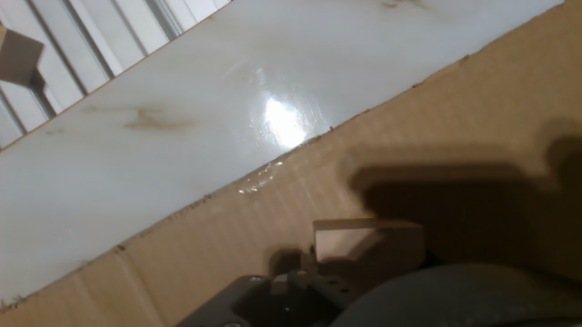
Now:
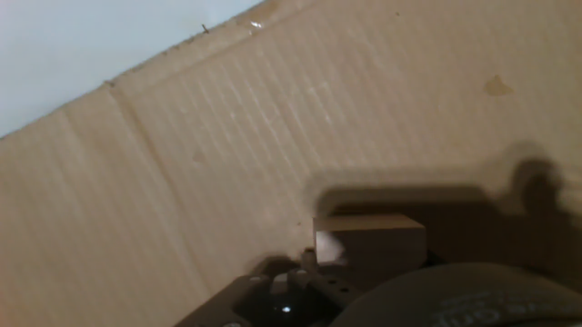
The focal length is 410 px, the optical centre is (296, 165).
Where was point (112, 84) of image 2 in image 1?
[122, 248]
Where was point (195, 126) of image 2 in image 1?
[198, 287]
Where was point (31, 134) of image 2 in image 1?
[49, 294]
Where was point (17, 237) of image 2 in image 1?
out of view
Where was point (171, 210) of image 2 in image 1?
out of view
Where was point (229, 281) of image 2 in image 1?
out of view
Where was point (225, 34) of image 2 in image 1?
[226, 199]
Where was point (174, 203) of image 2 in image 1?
out of view
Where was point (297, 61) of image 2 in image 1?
[294, 225]
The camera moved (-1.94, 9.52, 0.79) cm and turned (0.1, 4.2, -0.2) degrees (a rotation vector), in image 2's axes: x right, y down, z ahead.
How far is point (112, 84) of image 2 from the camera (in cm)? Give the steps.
Match in image 1: (122, 248)
Lens distortion: small
Corrected for the turn = (122, 248) rotated by (-0.1, -4.2, 0.2) degrees = (85, 251)
Parallax in y = 251 - 84 = 167 px
Pixels from centre = 251 - 165 = 86 px
Depth = (focal length * move down - pixels from centre * move ahead) / parallax = (410 * 9.52 - 86 * 0.79) / 167 = (3903.2 - 67.94) / 167 = 3835.26 / 167 = 23.0 cm
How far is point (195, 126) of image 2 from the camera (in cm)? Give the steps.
Match in image 1: (198, 287)
Lens distortion: small
Corrected for the turn = (198, 287) rotated by (-0.1, -4.2, 0.2) degrees = (165, 290)
Parallax in y = 290 - 126 = 164 px
Pixels from centre = 290 - 165 = 125 px
Depth = (focal length * move down - pixels from centre * move ahead) / parallax = (410 * 9.52 - 125 * 0.79) / 164 = (3903.2 - 98.75) / 164 = 3804.45 / 164 = 23.2 cm
